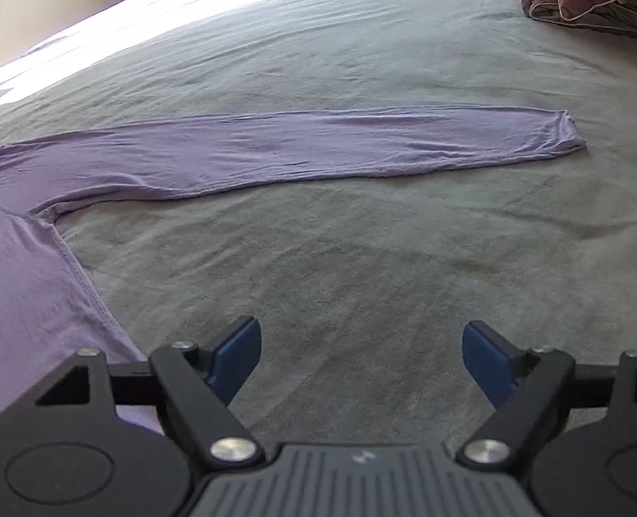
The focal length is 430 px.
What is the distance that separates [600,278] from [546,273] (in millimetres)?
38

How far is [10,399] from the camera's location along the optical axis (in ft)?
0.66

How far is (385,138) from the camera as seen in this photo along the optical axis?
37.8 cm

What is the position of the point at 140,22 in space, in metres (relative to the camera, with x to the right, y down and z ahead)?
(-0.525, -0.652, 1.023)

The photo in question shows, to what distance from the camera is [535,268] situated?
24.2cm

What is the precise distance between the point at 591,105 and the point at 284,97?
1.174 feet

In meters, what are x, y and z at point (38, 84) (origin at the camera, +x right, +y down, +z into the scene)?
(-0.613, -0.351, 0.729)

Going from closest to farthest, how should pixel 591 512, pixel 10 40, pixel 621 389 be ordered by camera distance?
pixel 591 512
pixel 621 389
pixel 10 40

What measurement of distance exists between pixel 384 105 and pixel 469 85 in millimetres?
117

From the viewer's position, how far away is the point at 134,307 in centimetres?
25.9

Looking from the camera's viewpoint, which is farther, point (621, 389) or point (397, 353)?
point (397, 353)

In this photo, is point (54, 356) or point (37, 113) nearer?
point (54, 356)

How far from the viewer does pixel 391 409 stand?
19.2 centimetres

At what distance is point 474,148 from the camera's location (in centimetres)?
35.4

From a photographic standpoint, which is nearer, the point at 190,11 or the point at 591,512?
the point at 591,512

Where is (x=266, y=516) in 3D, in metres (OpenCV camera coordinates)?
(-0.007, 0.031, 0.045)

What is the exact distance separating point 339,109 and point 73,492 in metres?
0.44

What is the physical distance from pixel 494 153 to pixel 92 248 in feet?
1.12

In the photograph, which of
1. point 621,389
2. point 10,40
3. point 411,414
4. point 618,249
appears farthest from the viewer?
point 10,40

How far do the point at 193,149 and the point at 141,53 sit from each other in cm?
50.8

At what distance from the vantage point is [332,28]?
70.6 cm

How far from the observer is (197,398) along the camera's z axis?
0.07 metres

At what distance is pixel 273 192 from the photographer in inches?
13.05
